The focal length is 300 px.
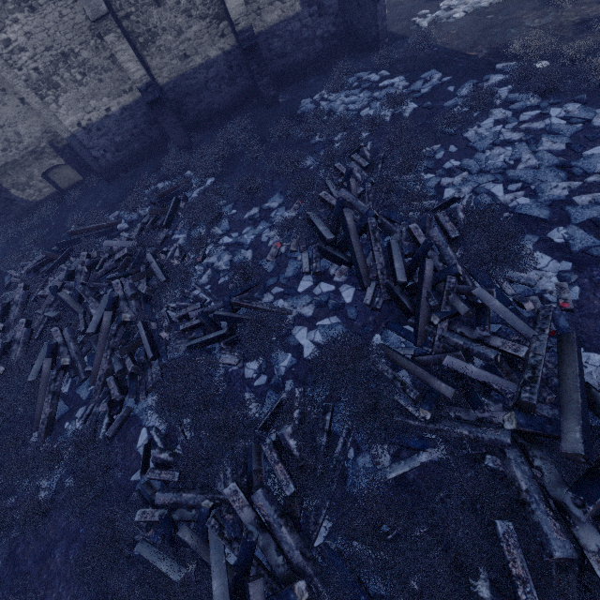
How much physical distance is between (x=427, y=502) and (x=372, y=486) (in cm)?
82

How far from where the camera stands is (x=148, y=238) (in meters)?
10.1

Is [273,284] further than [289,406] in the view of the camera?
Yes

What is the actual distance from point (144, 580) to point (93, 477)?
2332 millimetres

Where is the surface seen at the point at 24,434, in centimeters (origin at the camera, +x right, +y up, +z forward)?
(-647, -316, 705)

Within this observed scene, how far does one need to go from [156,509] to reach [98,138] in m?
14.9

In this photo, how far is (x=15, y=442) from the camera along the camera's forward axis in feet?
22.9

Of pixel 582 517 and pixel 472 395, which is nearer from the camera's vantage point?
pixel 582 517

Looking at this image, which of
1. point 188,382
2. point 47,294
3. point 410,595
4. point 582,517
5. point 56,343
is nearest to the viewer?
point 582,517

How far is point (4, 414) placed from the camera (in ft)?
24.6

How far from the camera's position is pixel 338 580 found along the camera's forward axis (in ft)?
12.5

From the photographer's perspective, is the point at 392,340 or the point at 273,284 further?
the point at 273,284

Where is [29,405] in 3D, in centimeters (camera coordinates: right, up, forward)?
(-702, -274, 779)

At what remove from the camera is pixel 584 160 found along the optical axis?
6234 millimetres

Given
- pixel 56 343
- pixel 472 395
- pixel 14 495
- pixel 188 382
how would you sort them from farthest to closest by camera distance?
pixel 56 343
pixel 14 495
pixel 188 382
pixel 472 395

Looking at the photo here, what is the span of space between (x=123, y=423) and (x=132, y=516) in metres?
1.89

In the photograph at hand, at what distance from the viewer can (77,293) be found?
912 centimetres

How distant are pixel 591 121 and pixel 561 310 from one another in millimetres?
5234

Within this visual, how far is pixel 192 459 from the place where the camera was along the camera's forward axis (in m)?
5.39

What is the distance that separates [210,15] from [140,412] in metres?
14.1

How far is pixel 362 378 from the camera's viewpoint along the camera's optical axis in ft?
17.1

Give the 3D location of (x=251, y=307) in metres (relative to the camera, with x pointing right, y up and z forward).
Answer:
(-1.08, -0.18, 6.72)

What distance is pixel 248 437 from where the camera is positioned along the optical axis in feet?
17.4
